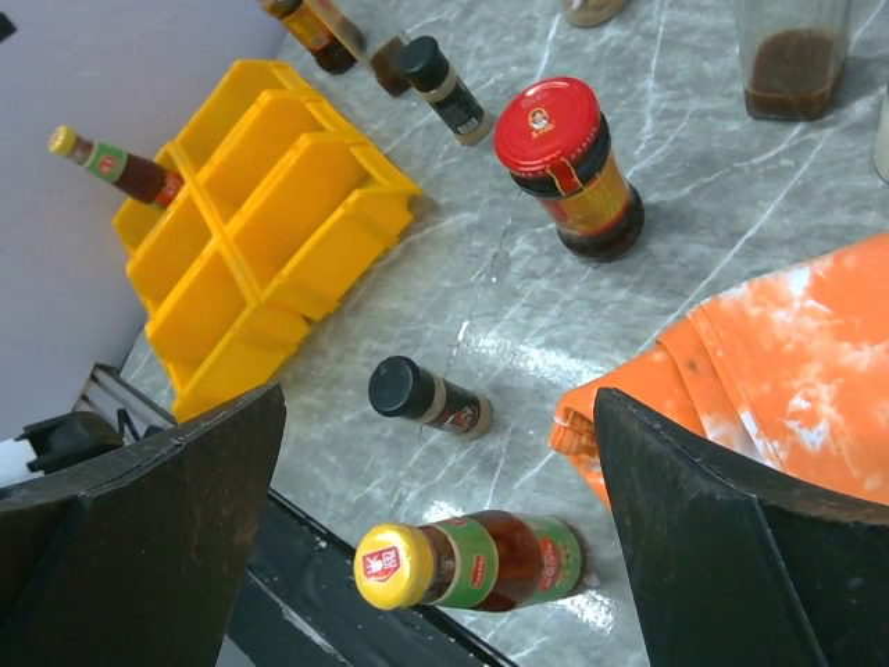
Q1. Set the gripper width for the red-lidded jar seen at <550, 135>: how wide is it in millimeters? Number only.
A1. 56

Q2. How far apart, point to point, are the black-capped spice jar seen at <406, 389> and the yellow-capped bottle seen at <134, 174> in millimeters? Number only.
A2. 500

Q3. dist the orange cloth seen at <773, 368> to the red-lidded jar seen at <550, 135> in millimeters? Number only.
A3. 184

